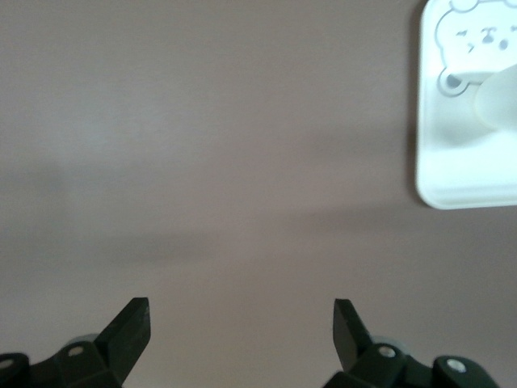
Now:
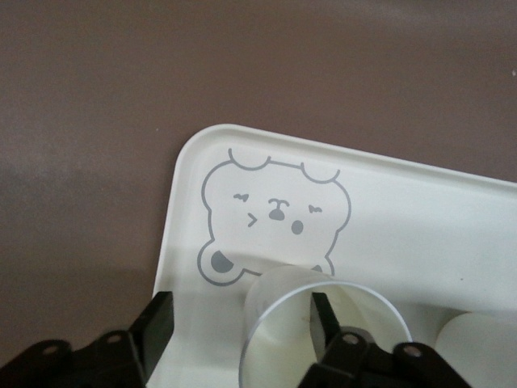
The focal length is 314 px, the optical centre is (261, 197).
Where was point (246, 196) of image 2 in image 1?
[465, 31]
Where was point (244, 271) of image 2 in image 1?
[469, 83]
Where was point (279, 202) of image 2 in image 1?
[488, 30]
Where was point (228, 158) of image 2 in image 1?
[449, 8]
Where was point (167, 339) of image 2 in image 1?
on the gripper
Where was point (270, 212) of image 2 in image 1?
[482, 39]
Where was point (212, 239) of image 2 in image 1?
[445, 67]
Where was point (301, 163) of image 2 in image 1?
out of view
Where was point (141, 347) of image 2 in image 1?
on the gripper
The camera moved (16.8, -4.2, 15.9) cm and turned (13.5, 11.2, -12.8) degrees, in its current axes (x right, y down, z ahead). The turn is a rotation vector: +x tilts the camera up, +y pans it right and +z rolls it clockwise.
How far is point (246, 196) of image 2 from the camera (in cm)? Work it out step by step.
In image 1: (465, 31)
Lens distortion: small
With the camera's turn undone = (465, 31) rotated by (-13.5, -11.2, 12.8) degrees = (395, 161)
Shift in x = 395 − 246 = 149 px
Pixels from centre = 395 − 261 = 134 px
Depth = (focal length × move right − pixels from centre × move ahead) ÷ shift = (314 × 16.8 − 134 × 15.9) ÷ 149 = (5275.2 − 2130.6) ÷ 149 = 3144.6 ÷ 149 = 21.1 cm
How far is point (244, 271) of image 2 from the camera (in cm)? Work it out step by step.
In image 1: (469, 83)
Lens distortion: small
With the camera's turn undone = (469, 83) rotated by (-13.5, -11.2, 12.8) degrees = (394, 203)
Shift in x = 394 − 244 = 150 px
Pixels from centre = 394 − 261 = 133 px
Depth = (focal length × move right − pixels from centre × move ahead) ÷ shift = (314 × 16.8 − 133 × 15.9) ÷ 150 = (5275.2 − 2114.7) ÷ 150 = 3160.5 ÷ 150 = 21.1 cm
